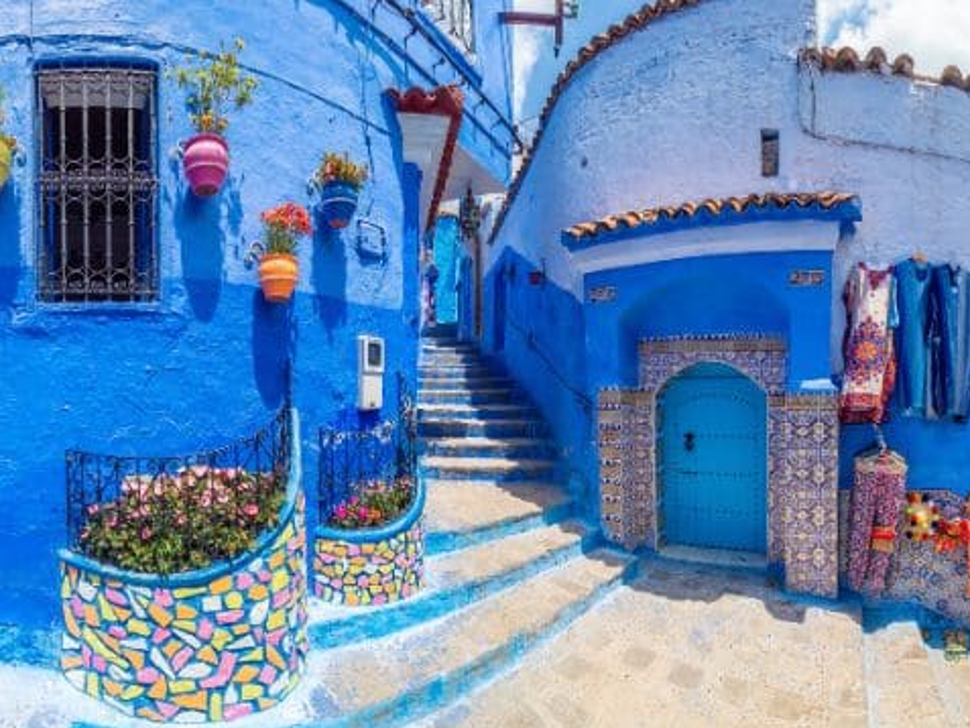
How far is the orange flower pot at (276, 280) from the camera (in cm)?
470.7
